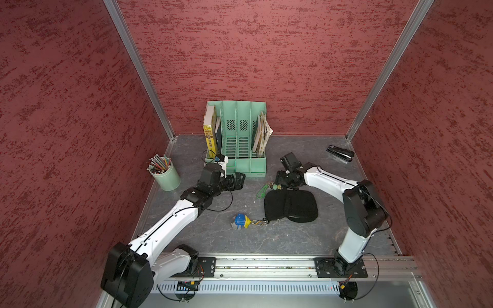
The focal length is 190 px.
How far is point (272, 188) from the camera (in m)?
0.978
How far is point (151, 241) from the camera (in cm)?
43.9
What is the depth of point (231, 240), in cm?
82.6
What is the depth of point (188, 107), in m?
1.098
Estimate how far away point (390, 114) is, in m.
0.911
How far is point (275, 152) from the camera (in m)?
1.141
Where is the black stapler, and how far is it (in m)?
(348, 155), 1.091 m
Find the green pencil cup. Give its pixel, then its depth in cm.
(164, 173), 86.0 cm
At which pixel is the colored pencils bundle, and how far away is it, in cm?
(157, 164), 91.0 cm
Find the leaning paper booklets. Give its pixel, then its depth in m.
(264, 132), 0.949 m
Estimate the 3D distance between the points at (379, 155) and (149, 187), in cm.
125.7
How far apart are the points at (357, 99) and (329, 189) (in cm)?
72.8
